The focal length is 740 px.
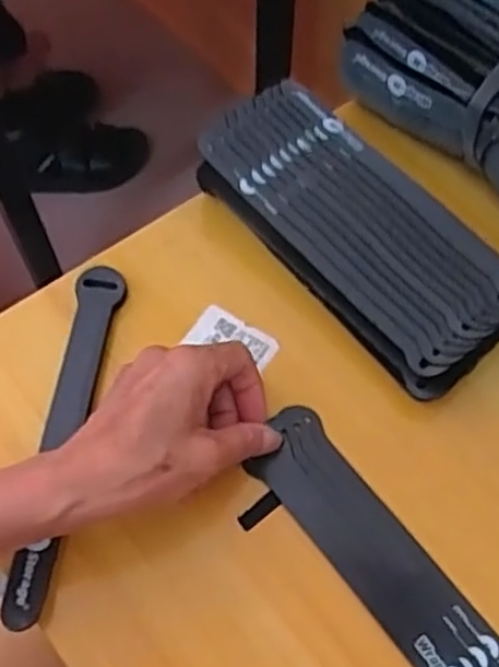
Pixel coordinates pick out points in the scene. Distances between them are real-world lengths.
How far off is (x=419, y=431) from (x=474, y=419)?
0.108 feet

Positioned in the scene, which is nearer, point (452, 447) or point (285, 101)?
point (452, 447)

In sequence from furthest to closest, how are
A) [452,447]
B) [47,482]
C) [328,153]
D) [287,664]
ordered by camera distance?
[328,153], [452,447], [287,664], [47,482]

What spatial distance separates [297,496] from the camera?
38.9 cm

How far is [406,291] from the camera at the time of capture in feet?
1.33

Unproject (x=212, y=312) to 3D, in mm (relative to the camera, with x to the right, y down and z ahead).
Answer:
(-21, -12, 434)

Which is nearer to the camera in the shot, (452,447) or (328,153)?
(452,447)

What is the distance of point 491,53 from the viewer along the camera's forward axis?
43.9 centimetres

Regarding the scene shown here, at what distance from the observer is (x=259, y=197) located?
0.44m

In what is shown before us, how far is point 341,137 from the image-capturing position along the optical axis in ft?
1.47

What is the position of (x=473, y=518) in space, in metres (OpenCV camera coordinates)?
(0.119, 0.099, 0.381)

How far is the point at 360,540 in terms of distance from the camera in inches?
15.04

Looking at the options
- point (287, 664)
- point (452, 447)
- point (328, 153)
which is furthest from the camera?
point (328, 153)

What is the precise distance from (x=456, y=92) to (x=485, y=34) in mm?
42

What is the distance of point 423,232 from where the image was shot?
41.8 centimetres

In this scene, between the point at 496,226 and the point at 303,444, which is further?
the point at 496,226

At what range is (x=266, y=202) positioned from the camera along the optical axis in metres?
0.44

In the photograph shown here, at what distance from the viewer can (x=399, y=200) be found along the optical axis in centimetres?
42.8

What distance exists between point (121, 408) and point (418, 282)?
177 millimetres

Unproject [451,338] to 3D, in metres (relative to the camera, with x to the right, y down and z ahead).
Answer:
(0.107, 0.003, 0.387)

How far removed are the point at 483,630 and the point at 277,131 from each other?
0.985 ft

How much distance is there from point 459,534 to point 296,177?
8.70 inches

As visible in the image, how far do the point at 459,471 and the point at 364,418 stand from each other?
59mm
